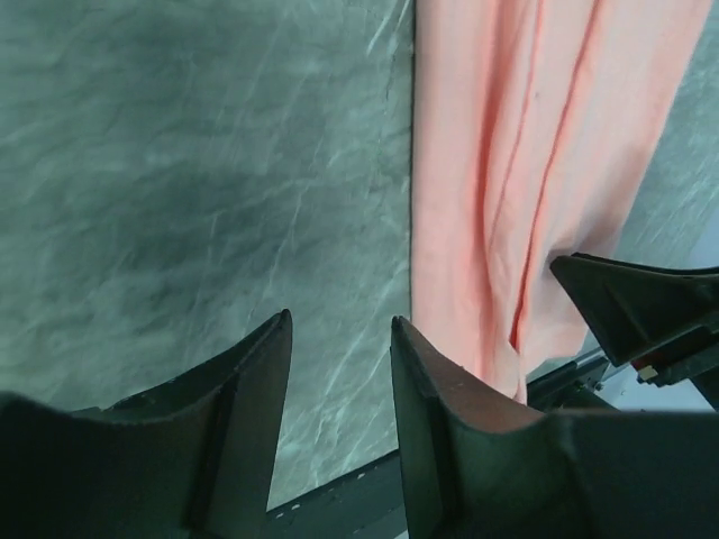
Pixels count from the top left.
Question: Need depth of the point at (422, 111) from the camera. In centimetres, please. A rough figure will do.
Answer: 18cm.

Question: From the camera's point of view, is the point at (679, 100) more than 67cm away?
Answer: No.

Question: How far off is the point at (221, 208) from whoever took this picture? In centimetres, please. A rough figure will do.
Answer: 15cm.

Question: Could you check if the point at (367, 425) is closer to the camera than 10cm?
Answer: No.

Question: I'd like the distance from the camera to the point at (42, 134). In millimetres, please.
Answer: 114mm.

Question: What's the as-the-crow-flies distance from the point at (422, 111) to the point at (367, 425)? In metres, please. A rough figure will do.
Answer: 0.19m.

